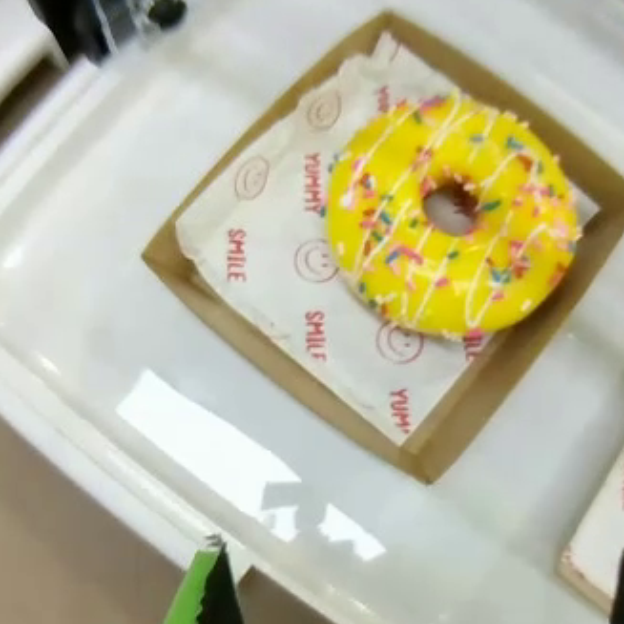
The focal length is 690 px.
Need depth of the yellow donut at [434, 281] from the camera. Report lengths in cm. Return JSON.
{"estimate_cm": 23.7}
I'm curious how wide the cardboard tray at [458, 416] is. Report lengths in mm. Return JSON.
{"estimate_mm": 136}
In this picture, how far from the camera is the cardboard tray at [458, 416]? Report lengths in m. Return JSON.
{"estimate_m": 0.253}
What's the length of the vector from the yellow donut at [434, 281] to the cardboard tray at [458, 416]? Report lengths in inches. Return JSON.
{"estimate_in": 2.0}
